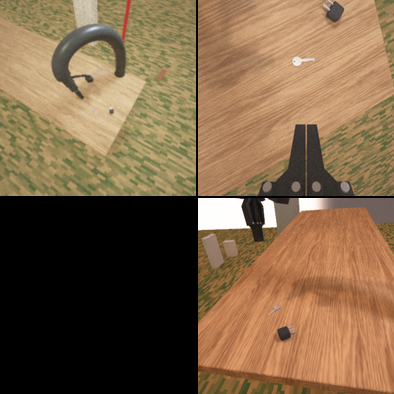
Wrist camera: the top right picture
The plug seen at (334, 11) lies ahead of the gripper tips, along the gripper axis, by 22.5 centimetres.
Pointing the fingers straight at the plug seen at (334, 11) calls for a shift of 5.7 centimetres to the right and 9.7 centimetres up.
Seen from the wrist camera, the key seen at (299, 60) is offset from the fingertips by 1.4 centimetres to the left.
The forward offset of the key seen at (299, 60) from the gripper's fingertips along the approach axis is 20.7 centimetres.
